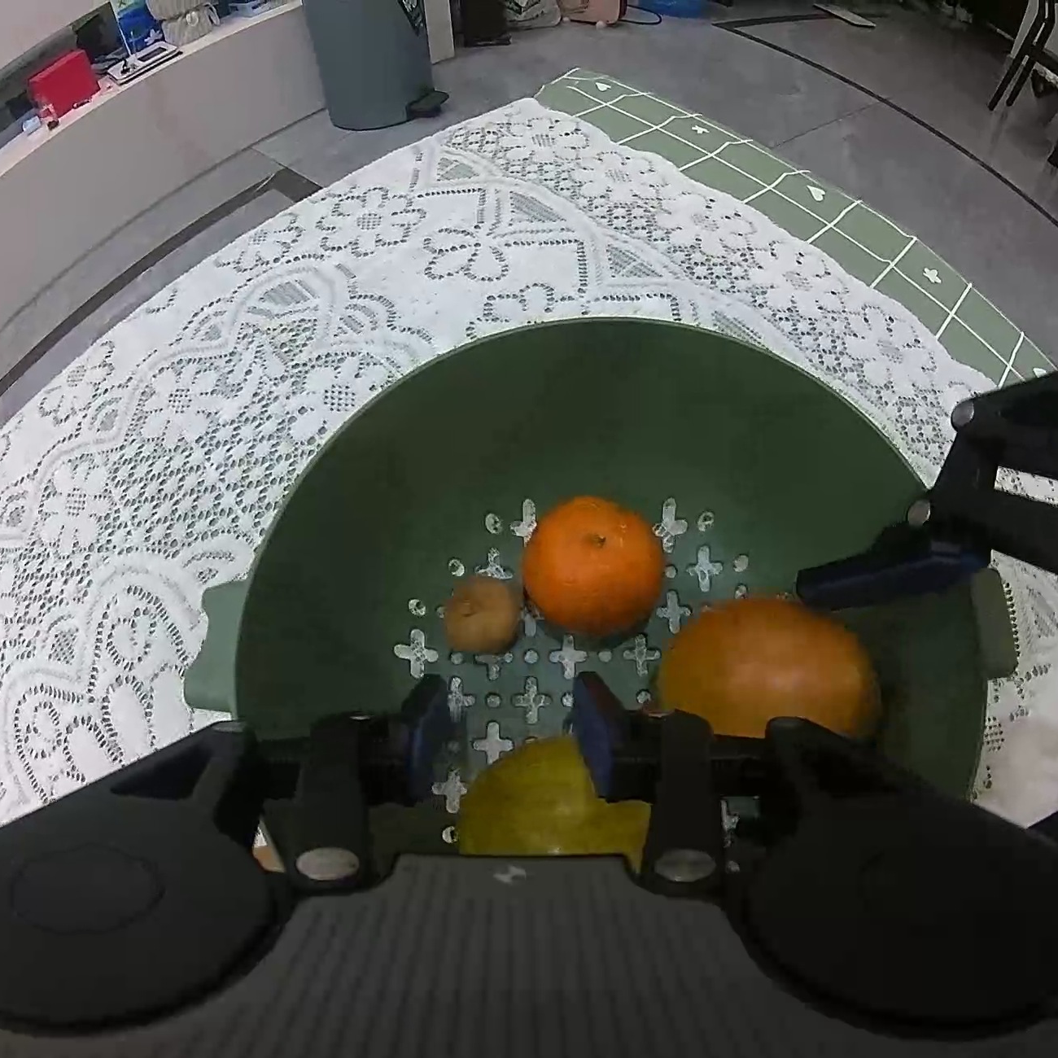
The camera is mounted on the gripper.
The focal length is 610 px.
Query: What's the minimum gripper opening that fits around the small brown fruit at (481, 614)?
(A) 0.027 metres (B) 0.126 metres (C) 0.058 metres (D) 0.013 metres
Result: A
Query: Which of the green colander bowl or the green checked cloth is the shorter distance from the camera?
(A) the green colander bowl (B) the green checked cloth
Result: A
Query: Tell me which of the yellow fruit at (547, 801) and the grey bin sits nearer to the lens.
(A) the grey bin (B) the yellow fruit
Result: B
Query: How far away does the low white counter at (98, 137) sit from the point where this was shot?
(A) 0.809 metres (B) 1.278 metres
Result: A
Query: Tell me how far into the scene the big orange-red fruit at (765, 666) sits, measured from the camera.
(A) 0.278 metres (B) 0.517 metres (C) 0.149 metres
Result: C
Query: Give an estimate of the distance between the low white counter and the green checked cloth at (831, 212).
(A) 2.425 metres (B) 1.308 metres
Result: B
